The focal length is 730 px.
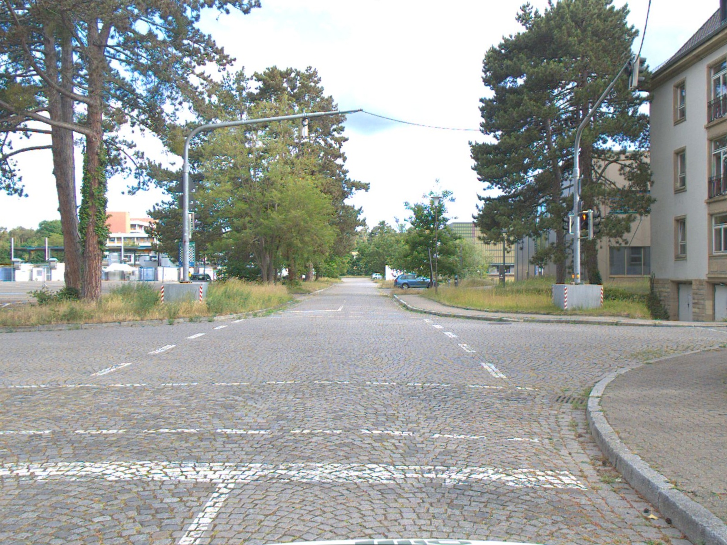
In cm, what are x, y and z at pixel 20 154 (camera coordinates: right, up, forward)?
(-1268, 417, 2729)

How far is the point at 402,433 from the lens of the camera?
7.18 metres

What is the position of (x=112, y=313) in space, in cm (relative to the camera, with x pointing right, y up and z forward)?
(-783, -120, 2297)

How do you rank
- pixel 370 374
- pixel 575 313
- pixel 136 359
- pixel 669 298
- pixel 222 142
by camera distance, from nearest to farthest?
pixel 370 374 → pixel 136 359 → pixel 575 313 → pixel 669 298 → pixel 222 142

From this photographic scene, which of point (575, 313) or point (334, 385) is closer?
point (334, 385)

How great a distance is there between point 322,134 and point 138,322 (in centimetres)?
5109

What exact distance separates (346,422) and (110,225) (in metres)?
20.9

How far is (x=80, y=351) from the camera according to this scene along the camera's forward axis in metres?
14.9

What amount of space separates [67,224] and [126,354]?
1414 centimetres

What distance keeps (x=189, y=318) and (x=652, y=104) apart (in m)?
31.6

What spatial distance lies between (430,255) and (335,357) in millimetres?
38892

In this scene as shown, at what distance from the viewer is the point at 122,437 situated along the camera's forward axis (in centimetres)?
698

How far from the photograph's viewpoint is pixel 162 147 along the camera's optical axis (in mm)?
28607

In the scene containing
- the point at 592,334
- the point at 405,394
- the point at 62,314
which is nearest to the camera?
the point at 405,394

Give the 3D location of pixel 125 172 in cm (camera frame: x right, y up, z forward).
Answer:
(-1053, 420, 3252)

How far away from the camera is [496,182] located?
4244 centimetres

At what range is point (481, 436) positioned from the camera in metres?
7.09

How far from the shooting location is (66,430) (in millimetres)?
7253

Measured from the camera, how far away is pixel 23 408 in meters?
8.55

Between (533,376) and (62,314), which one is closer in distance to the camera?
(533,376)

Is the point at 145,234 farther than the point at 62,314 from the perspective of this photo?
Yes

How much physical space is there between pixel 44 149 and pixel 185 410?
870 inches

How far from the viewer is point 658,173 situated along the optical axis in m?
42.0
